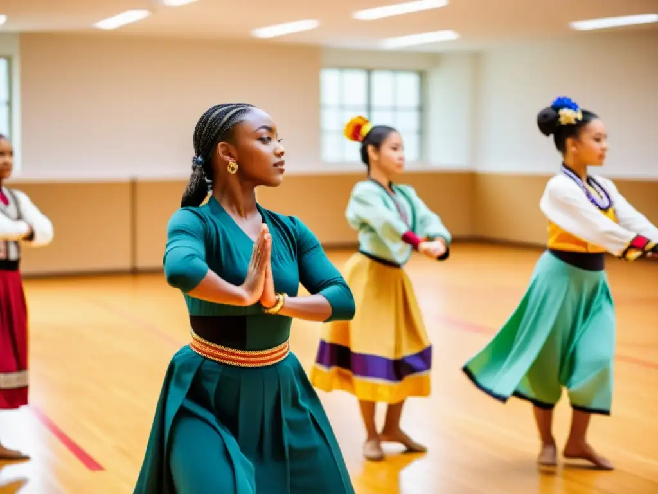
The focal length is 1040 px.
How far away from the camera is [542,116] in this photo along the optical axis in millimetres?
4340

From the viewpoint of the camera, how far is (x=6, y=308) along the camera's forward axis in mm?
4461

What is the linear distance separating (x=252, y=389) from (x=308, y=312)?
215mm

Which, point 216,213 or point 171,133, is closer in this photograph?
point 216,213

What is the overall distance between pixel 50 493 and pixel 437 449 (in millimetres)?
1635

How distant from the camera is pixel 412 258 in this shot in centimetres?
1220

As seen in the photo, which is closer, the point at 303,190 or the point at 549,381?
the point at 549,381

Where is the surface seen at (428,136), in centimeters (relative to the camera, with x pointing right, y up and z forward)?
(138, 152, 1445)

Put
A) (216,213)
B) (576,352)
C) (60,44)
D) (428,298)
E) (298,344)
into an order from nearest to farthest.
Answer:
1. (216,213)
2. (576,352)
3. (298,344)
4. (428,298)
5. (60,44)

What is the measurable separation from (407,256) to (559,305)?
0.66 m

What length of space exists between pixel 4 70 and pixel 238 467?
32.7ft

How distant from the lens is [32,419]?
509 centimetres

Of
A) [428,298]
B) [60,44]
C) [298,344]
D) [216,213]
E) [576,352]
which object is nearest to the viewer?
[216,213]

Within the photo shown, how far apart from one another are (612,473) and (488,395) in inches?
55.8

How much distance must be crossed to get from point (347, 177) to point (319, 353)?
8.56 metres

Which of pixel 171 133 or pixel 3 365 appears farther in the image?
pixel 171 133

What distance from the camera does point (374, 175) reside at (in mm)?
4469

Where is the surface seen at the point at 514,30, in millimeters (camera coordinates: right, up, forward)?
(2010, 2344, 11320)

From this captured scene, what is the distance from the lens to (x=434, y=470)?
4.25 metres

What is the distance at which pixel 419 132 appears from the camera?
14.4 meters

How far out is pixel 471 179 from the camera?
45.6 ft

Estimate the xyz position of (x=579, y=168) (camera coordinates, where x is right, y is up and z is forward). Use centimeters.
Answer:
(103, 32, 428)

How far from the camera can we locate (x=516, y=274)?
35.0 feet
